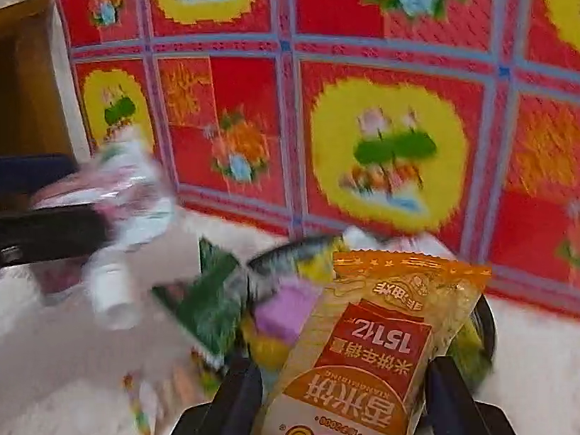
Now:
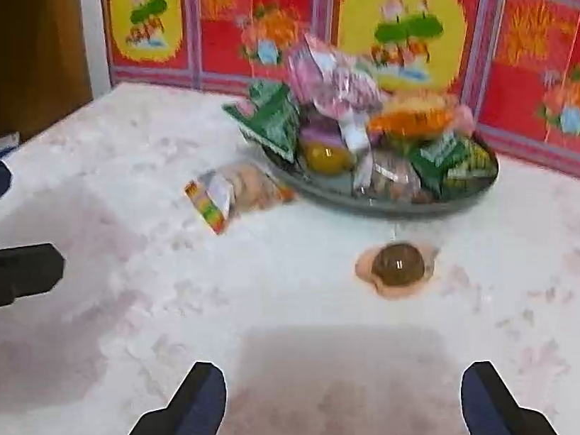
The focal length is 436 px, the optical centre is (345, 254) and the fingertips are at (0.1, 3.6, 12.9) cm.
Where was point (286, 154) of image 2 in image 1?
[214, 359]
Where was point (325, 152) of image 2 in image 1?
[268, 347]
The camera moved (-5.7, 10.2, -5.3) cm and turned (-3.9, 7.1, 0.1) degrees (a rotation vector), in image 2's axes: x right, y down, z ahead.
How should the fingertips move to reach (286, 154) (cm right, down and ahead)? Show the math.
Match in image 1: (214, 359)
Lens distortion: small
With the camera's turn undone = (214, 359) rotated by (3.9, -7.1, -0.1) degrees = (155, 332)
Shift in y = 332 - 154 = 178 px
Pixels from centre = 332 - 254 = 78 px
Depth = (focal length · move down - pixels from centre · move ahead) / shift = (436 · 10.2 - 78 · (-5.3)) / 178 = (4447.2 - (-413.4)) / 178 = 4860.6 / 178 = 27.3 cm
Right of the camera ≈ -3.8 cm
Down from the camera ≈ -6.4 cm
From the fingertips = (right, down, depth) - fingertips = (-3.8, -6.4, 27.3) - (0.1, 3.6, 12.9) = (-3.9, -10.0, 14.4) cm
Between the fingers? no
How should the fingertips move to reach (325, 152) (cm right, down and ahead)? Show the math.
Match in image 1: (268, 347)
Lens distortion: small
With the camera's turn undone = (268, 347) rotated by (3.9, -7.1, -0.1) degrees = (212, 319)
Shift in y = 319 - 152 = 167 px
Pixels from centre = 319 - 254 = 65 px
Depth = (focal length · move down - pixels from centre · move ahead) / shift = (436 · 10.2 - 65 · (-5.3)) / 167 = (4447.2 - (-344.5)) / 167 = 4791.7 / 167 = 28.7 cm
Right of the camera = (x - centre x) · depth / focal length = (325 - 345) · 28.7 / 436 = -1.3 cm
Down from the camera = (y - centre y) · depth / focal length = (152 - 254) · 28.7 / 436 = -6.7 cm
From the fingertips = (right, down, depth) - fingertips = (-1.3, -6.7, 28.7) - (0.1, 3.6, 12.9) = (-1.4, -10.3, 15.8) cm
Between the fingers? no
